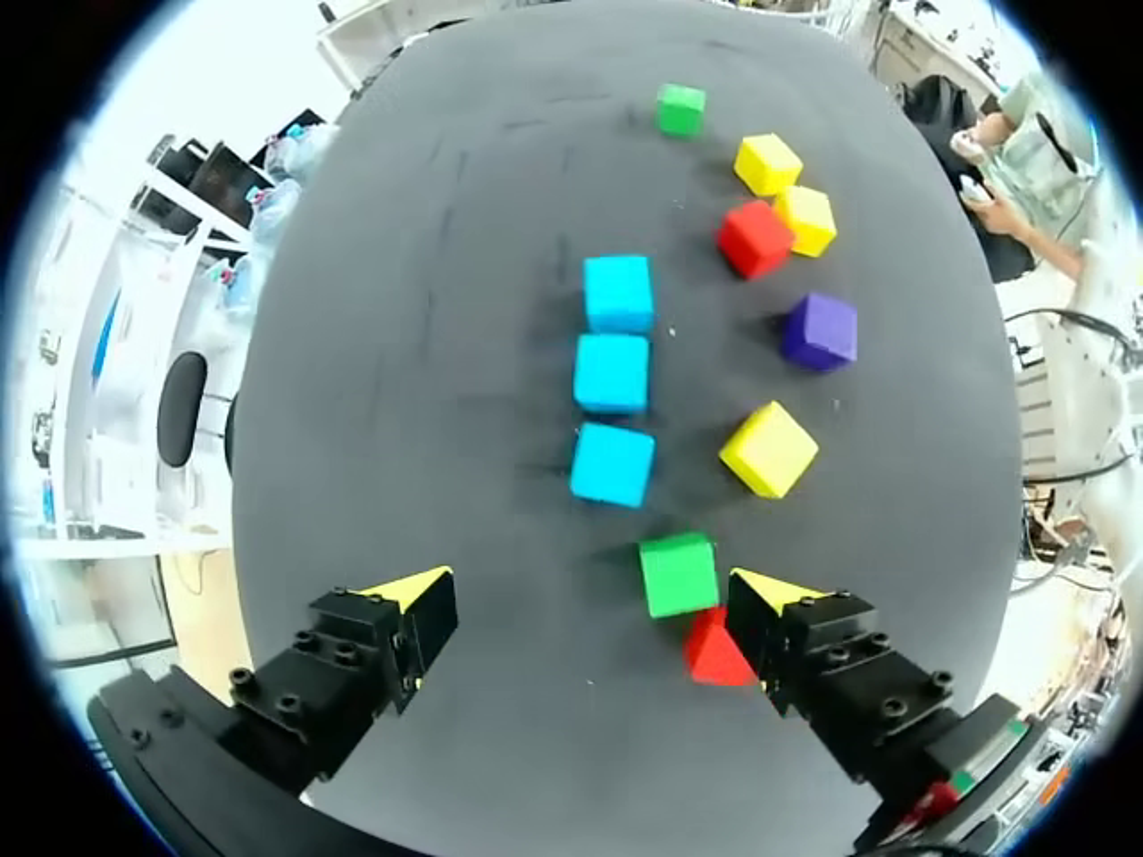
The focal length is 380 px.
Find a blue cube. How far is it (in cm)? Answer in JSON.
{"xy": [613, 456], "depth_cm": 15.6}
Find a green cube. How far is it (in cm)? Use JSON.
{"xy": [681, 581], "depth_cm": 14.9}
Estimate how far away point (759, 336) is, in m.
0.184
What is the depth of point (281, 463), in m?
0.214
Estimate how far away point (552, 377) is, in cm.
19.5
